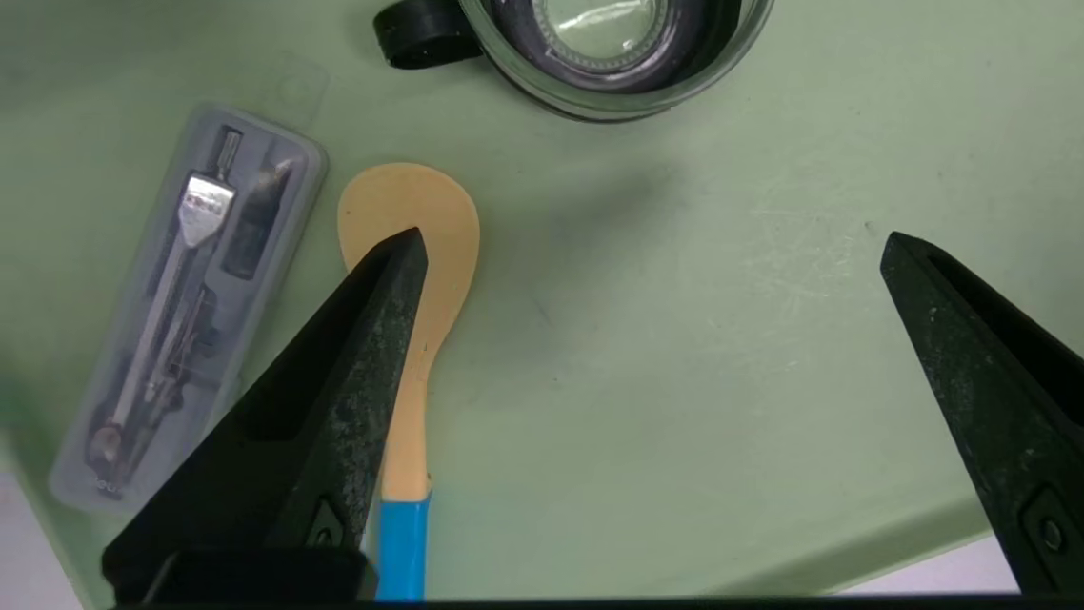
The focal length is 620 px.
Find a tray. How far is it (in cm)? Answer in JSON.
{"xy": [692, 446], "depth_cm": 20.8}
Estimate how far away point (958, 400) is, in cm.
9.9
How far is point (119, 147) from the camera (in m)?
0.179
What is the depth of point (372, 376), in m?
0.093
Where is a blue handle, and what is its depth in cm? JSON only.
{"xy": [404, 516], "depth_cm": 18.8}
